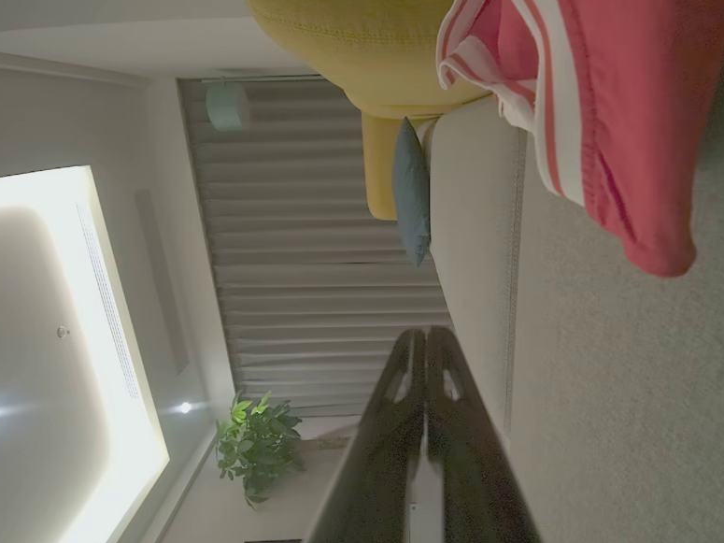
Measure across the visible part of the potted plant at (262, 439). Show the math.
True size ~ 66.4 cm
Edge pixels: (220, 473), (291, 416)
Apparent size = sqrt((291 - 220)**2 + (473 - 416)**2) = 91 px
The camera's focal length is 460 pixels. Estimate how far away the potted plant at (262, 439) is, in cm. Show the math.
Depth = focal length * true size / apparent size = 460 * 66.4 / 91 = 335.6 cm
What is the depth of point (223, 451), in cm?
348.0
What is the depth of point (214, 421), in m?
4.39
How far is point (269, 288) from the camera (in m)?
3.99
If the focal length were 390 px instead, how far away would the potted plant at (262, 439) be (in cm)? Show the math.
Depth = focal length * true size / apparent size = 390 * 66.4 / 91 = 284.6 cm
